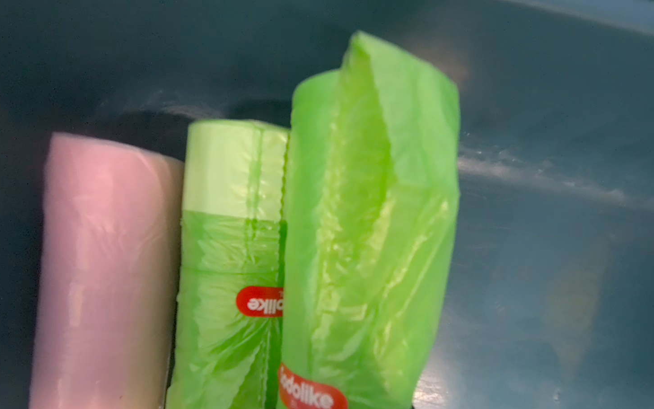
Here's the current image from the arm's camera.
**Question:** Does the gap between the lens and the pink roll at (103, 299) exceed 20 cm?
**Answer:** no

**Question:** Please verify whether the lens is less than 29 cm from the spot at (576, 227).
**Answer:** yes

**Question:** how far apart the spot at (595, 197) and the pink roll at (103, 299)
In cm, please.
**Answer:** 21.4

